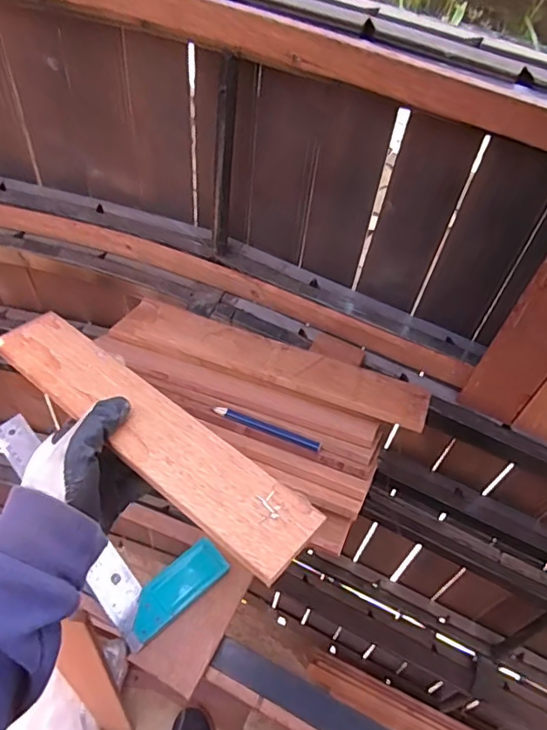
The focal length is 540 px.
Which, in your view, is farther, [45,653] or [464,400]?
[464,400]

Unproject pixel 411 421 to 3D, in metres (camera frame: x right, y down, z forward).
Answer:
(0.140, 0.057, 0.551)

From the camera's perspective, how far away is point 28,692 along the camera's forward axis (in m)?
0.370

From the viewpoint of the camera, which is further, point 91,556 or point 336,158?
point 336,158

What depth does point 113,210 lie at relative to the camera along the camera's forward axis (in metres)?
0.759

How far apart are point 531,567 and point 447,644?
31.5cm

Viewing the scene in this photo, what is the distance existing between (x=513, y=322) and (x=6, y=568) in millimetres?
492

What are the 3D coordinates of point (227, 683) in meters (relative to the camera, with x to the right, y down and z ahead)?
(-0.041, 0.284, 0.486)

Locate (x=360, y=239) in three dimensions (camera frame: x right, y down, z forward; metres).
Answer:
(0.103, -0.149, 0.646)

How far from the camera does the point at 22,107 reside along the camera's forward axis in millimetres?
699

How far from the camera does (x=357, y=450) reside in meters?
0.540

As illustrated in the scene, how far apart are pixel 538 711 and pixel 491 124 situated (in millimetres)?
1108

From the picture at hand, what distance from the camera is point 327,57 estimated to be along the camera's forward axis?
47.8 cm

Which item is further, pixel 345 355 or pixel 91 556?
pixel 345 355

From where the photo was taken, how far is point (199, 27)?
512mm

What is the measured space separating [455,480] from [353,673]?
60.4 centimetres

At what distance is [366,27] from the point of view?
0.485 metres

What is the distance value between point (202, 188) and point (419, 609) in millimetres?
835

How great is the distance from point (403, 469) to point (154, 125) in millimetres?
580

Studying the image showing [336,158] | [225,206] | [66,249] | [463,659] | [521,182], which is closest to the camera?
[521,182]

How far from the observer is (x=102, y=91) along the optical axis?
654 millimetres

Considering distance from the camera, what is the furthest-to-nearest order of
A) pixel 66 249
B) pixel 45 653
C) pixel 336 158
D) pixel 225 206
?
pixel 66 249 → pixel 225 206 → pixel 336 158 → pixel 45 653

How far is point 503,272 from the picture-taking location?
0.597m
